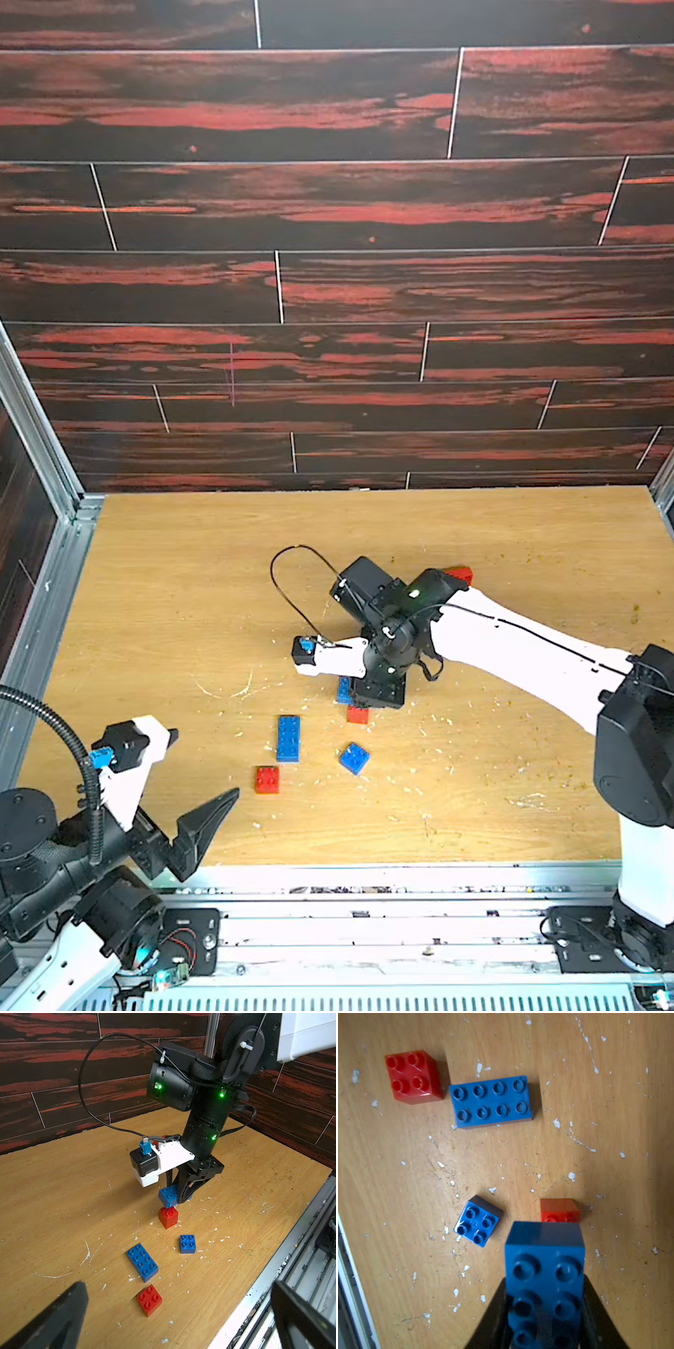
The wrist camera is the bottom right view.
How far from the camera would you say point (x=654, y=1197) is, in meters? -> about 0.166 m
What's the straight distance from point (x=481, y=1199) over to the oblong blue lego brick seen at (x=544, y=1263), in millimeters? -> about 126 mm
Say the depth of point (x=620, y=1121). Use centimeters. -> about 16.0 cm
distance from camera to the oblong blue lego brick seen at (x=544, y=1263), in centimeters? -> about 7.2 cm
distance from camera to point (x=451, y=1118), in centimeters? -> about 18.5 cm
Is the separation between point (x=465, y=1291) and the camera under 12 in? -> yes
